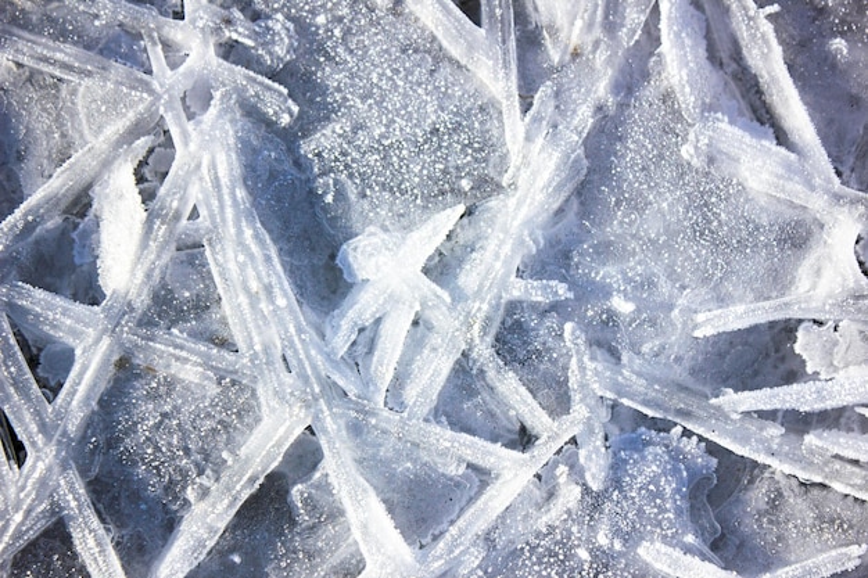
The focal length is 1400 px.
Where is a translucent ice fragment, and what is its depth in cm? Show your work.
Pixel: (119, 219)
Endpoints: (111, 291), (128, 147)
Size in pixels = sqrt((128 - 111)^2 + (291 - 147)^2) = 145 px
Physical size ≈ 4.0 cm
Depth = focal length * physical size / size in pixels = 1400 * 4.0 / 145 = 38.6 cm
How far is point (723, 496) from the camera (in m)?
0.40
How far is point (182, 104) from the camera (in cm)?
39.1
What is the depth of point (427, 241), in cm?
38.5
